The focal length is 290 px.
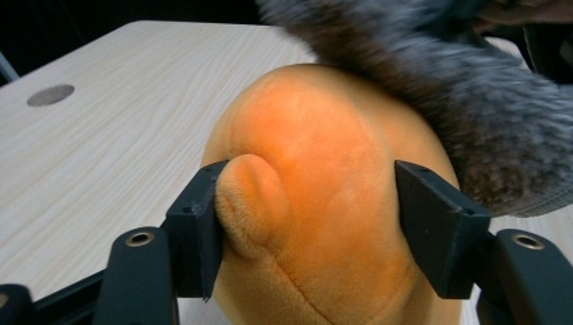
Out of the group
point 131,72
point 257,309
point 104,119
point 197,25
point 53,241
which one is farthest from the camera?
point 197,25

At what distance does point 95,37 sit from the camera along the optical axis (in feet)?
3.980

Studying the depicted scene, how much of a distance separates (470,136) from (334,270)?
7.6cm

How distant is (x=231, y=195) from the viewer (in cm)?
7.7

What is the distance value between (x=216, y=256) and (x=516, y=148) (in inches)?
4.30

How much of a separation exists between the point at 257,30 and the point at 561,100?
16.36 inches

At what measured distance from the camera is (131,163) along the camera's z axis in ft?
0.809

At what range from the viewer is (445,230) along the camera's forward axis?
0.071 m

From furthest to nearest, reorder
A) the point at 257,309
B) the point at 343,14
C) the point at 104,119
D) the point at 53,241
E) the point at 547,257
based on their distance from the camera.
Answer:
the point at 104,119
the point at 53,241
the point at 343,14
the point at 257,309
the point at 547,257

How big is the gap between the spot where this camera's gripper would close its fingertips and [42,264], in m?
0.186

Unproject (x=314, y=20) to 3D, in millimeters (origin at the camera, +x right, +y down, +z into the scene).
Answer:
(11, -54, 111)

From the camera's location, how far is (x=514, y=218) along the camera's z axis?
0.186m

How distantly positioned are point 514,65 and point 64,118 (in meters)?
0.374

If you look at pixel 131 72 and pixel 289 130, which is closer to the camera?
pixel 289 130

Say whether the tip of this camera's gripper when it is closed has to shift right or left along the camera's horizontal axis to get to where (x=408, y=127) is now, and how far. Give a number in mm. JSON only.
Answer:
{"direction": "right", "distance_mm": 30}

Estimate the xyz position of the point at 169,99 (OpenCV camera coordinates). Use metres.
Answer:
(-0.127, -0.068, 0.317)

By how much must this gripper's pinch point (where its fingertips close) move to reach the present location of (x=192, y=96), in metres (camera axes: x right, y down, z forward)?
(-0.112, -0.079, 0.205)

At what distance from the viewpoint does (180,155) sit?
0.250 m

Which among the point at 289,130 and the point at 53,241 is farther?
the point at 53,241

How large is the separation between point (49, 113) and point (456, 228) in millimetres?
391

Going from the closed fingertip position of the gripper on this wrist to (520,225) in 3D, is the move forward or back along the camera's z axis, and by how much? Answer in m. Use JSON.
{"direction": "forward", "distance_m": 0.068}

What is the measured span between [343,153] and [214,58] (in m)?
0.350

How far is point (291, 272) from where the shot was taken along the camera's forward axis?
78 millimetres

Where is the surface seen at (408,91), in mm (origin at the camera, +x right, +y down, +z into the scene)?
(39, -23, 93)

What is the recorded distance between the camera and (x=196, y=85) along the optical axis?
0.335m

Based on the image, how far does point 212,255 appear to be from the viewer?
76mm

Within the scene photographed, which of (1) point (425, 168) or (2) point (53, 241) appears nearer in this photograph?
(1) point (425, 168)
